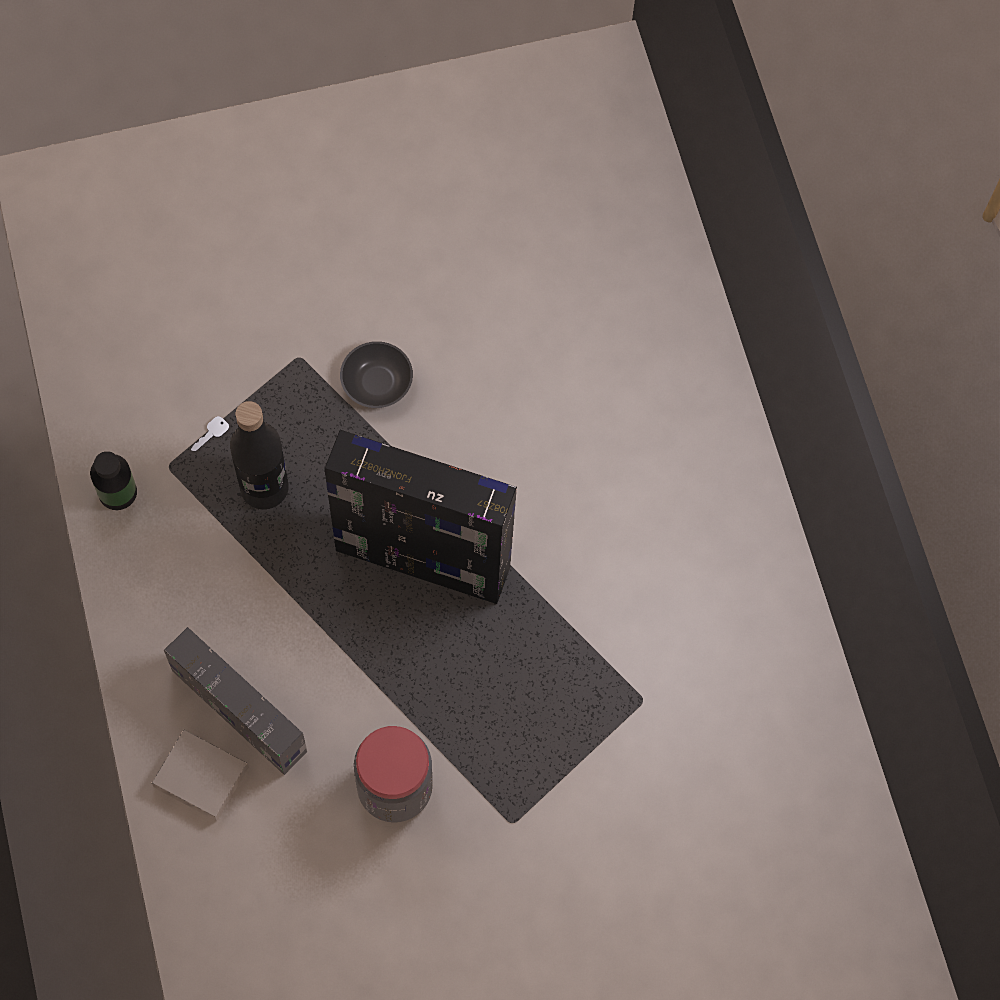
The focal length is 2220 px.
Set the gripper width for the jar located at (393, 774): how wide is it? (Unit: feet)
0.3 feet or so.
What does the box located at (200, 775) measure across? (Unit: feet)
About 0.3 feet.
How far off is the key located at (212, 431) from whoever took this picture? (Unit: feet)
Around 9.0 feet.
Distance from the jar located at (393, 774) to the key located at (212, 431)? (Unit: feet)
About 1.7 feet.
Distance of the jar located at (393, 774) from the lens? (Unit: feet)
It's about 8.2 feet away.
